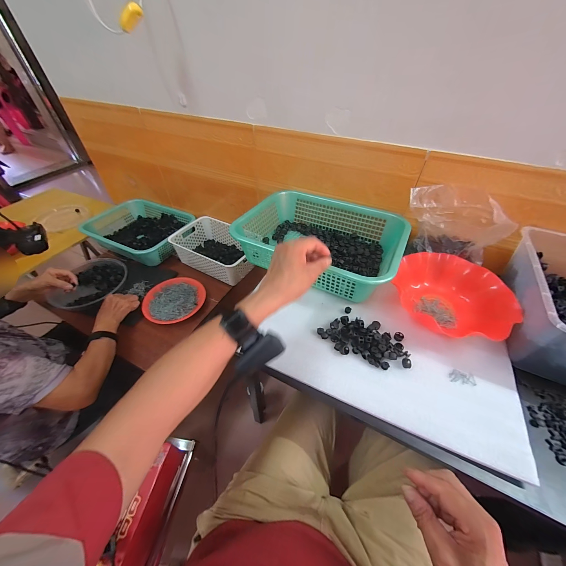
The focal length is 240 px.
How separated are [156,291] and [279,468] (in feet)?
2.084

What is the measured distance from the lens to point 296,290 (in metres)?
0.350

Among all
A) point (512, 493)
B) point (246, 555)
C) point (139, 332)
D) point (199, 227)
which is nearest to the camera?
point (246, 555)

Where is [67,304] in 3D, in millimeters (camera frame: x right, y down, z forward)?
(-655, 65, 735)

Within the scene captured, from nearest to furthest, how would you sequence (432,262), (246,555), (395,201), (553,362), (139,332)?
(246,555) < (553,362) < (432,262) < (395,201) < (139,332)

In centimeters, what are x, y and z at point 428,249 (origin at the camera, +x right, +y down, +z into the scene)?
(34.5, -8.1, 57.4)

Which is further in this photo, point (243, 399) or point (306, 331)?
point (243, 399)

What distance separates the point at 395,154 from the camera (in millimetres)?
577

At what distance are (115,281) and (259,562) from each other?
85.3 centimetres

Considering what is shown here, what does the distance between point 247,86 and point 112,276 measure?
0.725 m

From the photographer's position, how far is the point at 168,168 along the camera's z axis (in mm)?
1010

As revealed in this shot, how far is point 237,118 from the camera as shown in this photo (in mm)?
692

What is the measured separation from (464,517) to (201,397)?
0.317 meters

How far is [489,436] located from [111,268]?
106.8 centimetres

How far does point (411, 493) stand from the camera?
28.9cm

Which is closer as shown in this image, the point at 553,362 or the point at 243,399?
the point at 553,362

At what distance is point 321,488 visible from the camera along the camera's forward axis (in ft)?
1.514

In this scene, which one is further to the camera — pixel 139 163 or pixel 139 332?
pixel 139 163

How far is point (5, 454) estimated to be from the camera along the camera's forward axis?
58.6 centimetres

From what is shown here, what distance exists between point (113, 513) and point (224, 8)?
2.888ft

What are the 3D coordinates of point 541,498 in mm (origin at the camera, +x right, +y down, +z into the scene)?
(351, 292, 328)

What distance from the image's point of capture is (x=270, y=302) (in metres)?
0.337

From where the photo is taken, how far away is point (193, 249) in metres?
0.996
